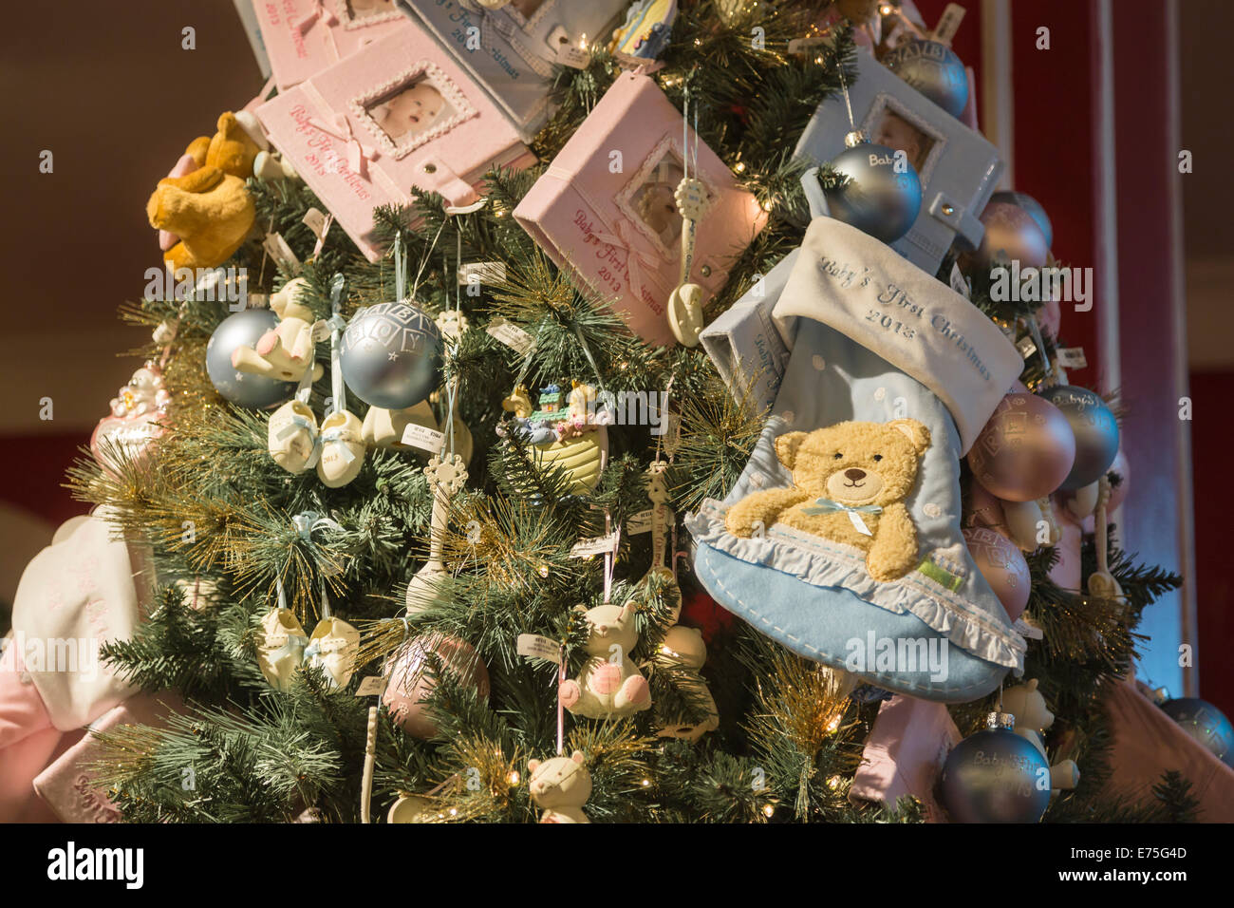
- the blue christmas stocking width, estimated (m): 0.2
- the blue christmas stocking distance from viewpoint (m): 1.4
- the yellow teddy bear plush at (846, 491) depth estimate (m): 1.4
- max dimension of the plush fabric stocking cuff (m): 0.2
